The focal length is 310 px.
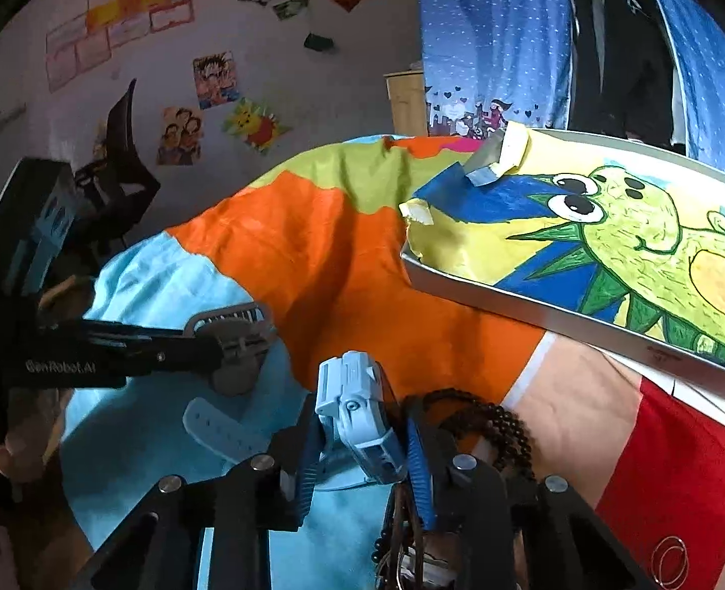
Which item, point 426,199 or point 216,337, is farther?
point 426,199

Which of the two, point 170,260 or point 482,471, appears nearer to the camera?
point 482,471

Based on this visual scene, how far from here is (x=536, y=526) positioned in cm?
5.1

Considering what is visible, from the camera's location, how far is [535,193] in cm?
24.8

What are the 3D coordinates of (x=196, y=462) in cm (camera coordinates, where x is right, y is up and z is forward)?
(-8.8, -8.6, 12.9)

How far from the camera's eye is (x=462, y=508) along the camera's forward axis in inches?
2.24

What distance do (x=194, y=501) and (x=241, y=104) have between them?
2.103 metres

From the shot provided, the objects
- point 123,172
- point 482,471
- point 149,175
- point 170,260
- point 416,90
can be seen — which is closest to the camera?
point 482,471

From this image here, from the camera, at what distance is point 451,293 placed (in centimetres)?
20.4

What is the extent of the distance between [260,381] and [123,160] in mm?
1232

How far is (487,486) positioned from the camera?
0.060 metres

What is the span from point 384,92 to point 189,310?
2517 millimetres

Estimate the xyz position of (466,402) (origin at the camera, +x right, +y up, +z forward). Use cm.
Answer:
(5.5, -5.6, 15.2)

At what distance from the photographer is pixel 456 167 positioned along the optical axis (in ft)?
0.844

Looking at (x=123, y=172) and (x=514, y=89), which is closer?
(x=514, y=89)

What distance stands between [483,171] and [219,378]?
0.938 feet

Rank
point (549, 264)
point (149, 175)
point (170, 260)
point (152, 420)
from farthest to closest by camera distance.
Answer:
point (149, 175)
point (170, 260)
point (549, 264)
point (152, 420)

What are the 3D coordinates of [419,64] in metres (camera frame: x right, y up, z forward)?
(0.282, 1.175, 1.236)

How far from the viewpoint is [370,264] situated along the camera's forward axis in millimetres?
260

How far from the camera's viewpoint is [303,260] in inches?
11.35

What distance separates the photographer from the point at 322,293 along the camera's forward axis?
239 mm

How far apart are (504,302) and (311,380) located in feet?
0.414

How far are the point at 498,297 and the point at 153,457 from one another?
22.3 cm
